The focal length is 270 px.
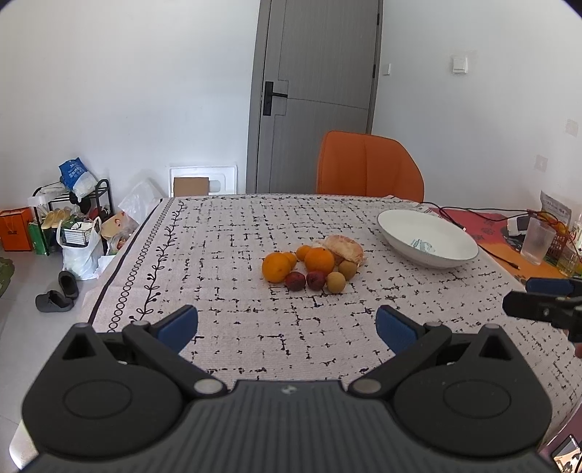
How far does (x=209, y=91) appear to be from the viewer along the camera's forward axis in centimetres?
150.2

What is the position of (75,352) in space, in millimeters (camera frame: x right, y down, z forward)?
(-72, 37, 64)

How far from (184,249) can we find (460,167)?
1240 mm

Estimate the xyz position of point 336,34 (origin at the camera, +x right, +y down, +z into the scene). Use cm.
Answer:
(33.3, -145.1, 145.2)

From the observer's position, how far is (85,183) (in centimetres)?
140.4

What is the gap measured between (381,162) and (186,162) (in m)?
1.288

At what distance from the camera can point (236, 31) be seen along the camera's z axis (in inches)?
52.57

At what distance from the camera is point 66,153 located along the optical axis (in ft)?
4.584

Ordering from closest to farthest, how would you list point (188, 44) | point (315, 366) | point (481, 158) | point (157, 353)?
1. point (157, 353)
2. point (315, 366)
3. point (481, 158)
4. point (188, 44)

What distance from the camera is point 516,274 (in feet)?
1.388

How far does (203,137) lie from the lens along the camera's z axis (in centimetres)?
164.3

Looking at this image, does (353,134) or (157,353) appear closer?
(157,353)

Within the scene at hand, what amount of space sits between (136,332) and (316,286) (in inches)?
10.71

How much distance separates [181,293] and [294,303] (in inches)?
5.45

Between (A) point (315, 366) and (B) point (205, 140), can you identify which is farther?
(B) point (205, 140)

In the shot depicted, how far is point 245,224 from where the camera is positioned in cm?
49.5

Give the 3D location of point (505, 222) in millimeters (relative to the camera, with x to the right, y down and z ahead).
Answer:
(764, -72, 726)

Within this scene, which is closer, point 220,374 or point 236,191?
point 220,374

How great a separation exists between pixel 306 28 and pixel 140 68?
114.1 centimetres

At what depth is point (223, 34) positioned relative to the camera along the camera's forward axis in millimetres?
1326

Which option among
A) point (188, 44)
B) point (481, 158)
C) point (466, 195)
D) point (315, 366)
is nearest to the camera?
point (315, 366)

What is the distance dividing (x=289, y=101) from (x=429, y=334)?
1.834m

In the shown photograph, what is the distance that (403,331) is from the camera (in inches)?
3.97
